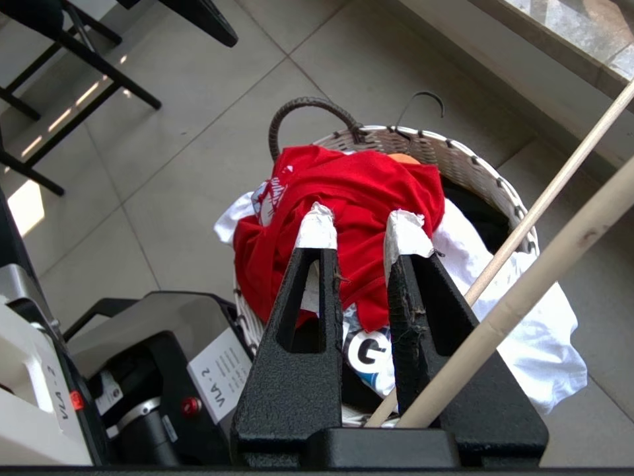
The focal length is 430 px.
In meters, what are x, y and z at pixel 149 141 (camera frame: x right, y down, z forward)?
(-0.464, -0.268, 1.210)

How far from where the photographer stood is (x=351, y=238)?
454 mm

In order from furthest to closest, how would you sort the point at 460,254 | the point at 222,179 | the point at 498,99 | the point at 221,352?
the point at 222,179
the point at 498,99
the point at 221,352
the point at 460,254

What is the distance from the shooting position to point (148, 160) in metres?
1.19

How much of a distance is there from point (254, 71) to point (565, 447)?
1041 mm

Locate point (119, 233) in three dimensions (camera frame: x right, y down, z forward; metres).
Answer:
(-0.523, -0.013, 1.157)

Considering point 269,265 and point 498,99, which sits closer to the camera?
point 269,265

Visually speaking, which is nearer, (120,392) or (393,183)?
(393,183)

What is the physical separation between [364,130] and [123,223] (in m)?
0.84

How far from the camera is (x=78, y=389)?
18.24 inches

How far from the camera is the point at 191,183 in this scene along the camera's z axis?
1.10 metres

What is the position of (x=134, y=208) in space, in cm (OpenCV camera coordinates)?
(-48.5, -7.8, 115.8)

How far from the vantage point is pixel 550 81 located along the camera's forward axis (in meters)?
0.62

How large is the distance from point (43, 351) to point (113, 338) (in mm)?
307

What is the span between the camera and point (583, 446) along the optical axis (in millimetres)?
637

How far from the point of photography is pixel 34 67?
1.32 meters

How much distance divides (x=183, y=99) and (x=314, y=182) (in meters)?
0.90

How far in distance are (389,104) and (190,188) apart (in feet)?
1.74

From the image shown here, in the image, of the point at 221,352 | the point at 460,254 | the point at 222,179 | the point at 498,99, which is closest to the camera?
the point at 460,254

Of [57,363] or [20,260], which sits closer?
[57,363]

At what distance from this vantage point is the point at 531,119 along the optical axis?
768 millimetres

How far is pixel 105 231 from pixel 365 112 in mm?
763

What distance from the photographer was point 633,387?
24.67 inches
